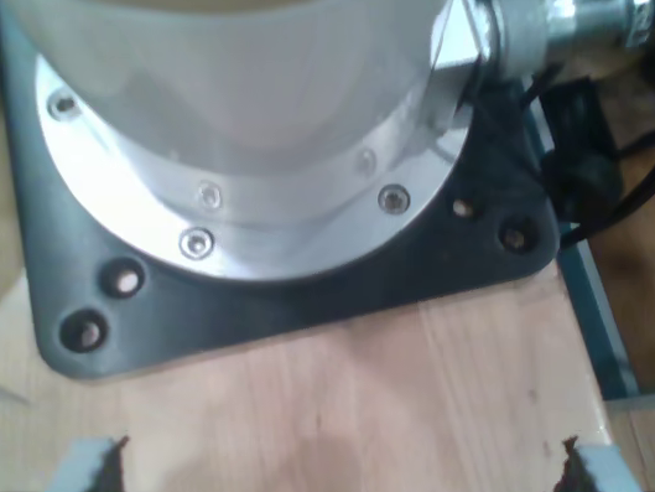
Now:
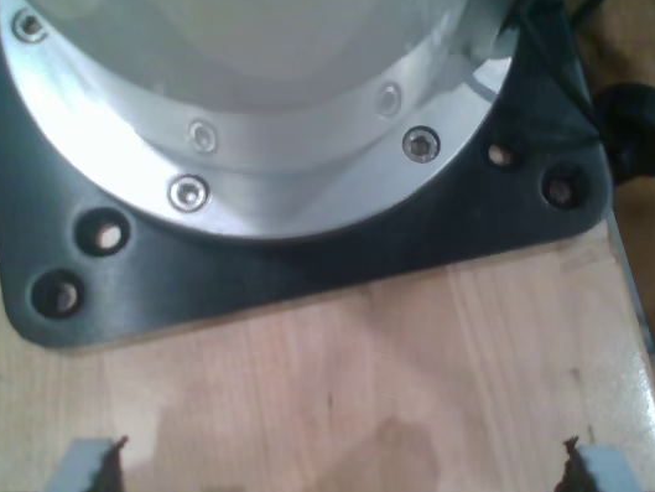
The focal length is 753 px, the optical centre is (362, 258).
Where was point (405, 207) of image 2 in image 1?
[382, 253]
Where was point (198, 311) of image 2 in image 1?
[204, 344]
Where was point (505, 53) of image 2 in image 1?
[463, 125]
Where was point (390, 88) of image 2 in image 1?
[366, 153]
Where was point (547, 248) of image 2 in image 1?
[505, 287]
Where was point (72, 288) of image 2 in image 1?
[95, 326]
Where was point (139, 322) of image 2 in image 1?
[153, 354]
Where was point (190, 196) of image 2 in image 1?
[198, 246]
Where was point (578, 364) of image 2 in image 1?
[535, 387]
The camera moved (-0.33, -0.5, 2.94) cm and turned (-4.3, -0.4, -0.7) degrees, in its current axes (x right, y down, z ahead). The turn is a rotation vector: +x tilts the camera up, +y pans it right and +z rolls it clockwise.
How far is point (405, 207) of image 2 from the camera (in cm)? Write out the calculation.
In image 1: (382, 253)
Lens distortion: small
Corrected for the turn = (382, 253) rotated by (4.3, 0.4, 0.7) degrees = (388, 197)
Shift in x = 388 - 405 = -17 px
Pixels from centre = 388 - 362 = 26 px
Depth = (focal length * move right - pixels from centre * move ahead) / shift = (753 * (-0.33) - 26 * 2.94) / (-17) = (-248.49 - 76.44) / (-17) = -324.93 / (-17) = 19.1 cm
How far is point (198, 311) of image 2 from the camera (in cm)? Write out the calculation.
In image 1: (204, 344)
Lens distortion: small
Corrected for the turn = (204, 344) rotated by (4.3, 0.4, 0.7) degrees = (210, 285)
Shift in y = 285 - 311 = -26 px
Pixels from centre = 285 - 258 = 27 px
Depth = (focal length * move down - pixels from centre * move ahead) / shift = (753 * (-0.5) - 27 * 2.94) / (-26) = (-376.5 - 79.38) / (-26) = -455.88 / (-26) = 17.5 cm
